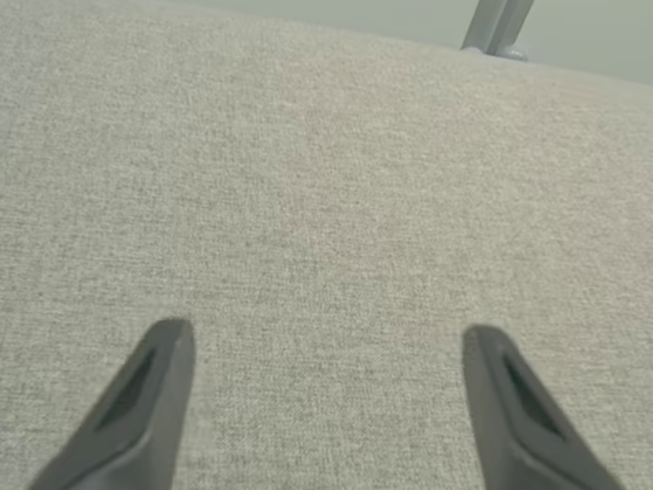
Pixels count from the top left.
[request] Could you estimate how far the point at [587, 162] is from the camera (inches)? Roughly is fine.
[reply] ~13 inches
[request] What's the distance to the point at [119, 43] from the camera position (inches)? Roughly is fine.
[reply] ~12 inches
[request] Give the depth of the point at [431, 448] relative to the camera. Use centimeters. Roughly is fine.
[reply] ~19 centimeters
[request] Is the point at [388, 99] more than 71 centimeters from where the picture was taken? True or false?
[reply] False
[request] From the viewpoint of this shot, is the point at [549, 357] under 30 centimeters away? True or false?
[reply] True
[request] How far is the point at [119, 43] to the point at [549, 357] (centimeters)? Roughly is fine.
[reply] ~23 centimeters
